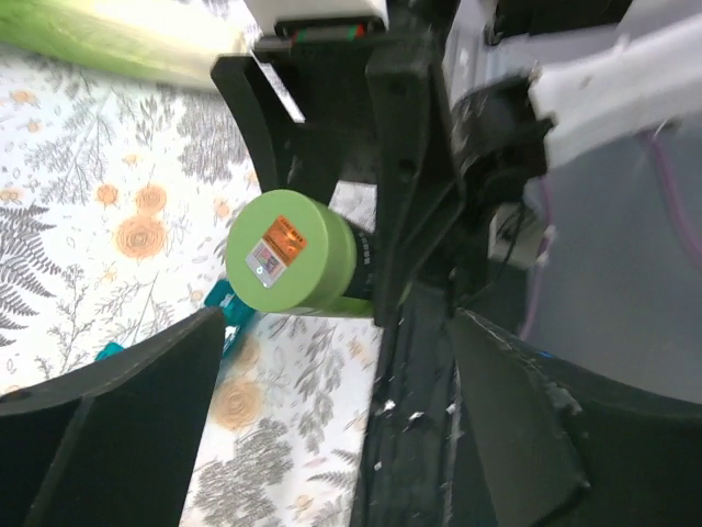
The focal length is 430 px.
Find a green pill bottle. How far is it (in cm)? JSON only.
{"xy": [298, 260], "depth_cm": 16.4}
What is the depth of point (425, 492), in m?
0.344
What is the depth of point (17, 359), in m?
0.328
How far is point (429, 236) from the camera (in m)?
0.222
